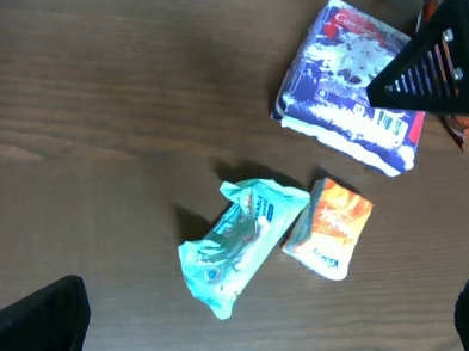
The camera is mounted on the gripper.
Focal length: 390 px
Lateral shift needed to align the end effector with the snack packet at <321, 242>?
[a] left: 4 cm
[b] right: 4 cm
[b] right: 4 cm
I want to know how far the snack packet at <321, 242> is from the camera.
[a] 19 cm
[b] 32 cm
[b] 32 cm
Figure out whether the teal packet at <221, 258> lies left or right of the hand.
[a] left
[b] right
[a] left
